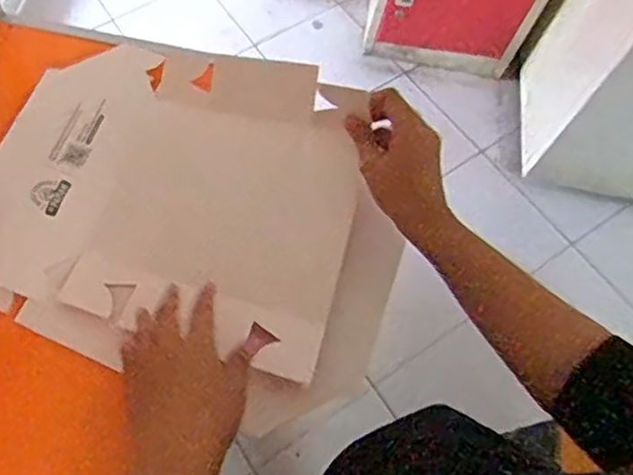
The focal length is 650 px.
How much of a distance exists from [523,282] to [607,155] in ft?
4.399

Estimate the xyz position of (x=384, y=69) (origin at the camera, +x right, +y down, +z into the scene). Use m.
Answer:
(0.193, -0.496, 1.906)

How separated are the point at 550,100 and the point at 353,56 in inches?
21.52

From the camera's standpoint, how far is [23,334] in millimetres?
543

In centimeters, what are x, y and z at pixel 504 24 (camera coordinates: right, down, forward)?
(45.3, -52.7, 161.8)

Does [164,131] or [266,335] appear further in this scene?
[164,131]

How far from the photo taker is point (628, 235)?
5.752 ft

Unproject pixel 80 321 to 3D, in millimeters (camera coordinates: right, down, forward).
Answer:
(-204, 72, 547)

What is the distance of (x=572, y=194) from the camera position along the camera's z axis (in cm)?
179.5

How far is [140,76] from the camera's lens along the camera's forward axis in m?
0.649

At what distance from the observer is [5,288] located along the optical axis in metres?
0.545

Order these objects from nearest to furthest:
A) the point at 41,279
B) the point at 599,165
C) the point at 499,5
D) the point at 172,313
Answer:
the point at 172,313, the point at 41,279, the point at 499,5, the point at 599,165

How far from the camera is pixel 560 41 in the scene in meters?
1.584

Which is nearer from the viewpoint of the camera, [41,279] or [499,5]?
[41,279]

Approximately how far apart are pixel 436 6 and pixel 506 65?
0.828 feet

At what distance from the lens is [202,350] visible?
19.06 inches

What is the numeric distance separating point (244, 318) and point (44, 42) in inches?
15.37

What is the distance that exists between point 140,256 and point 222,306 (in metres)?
0.090

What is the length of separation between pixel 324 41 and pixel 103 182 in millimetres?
1381

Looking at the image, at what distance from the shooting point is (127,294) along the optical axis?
0.561 metres

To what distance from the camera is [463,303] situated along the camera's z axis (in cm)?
54.7

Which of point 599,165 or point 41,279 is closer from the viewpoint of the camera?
point 41,279

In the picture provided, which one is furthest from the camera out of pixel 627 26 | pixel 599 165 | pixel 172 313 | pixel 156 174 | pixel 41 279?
pixel 599 165
